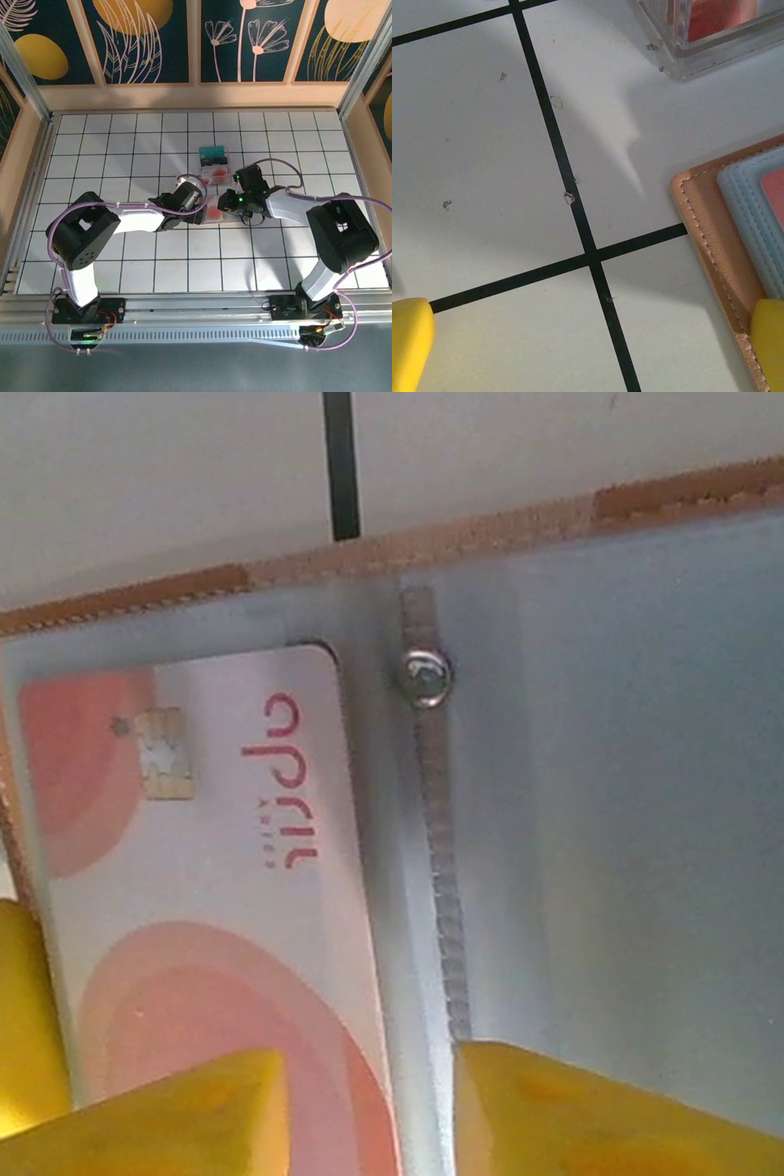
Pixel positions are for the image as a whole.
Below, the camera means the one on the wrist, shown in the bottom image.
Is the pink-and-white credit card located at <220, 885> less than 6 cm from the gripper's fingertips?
Yep.

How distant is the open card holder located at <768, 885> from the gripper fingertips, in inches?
I'd put it at 1.7 in.

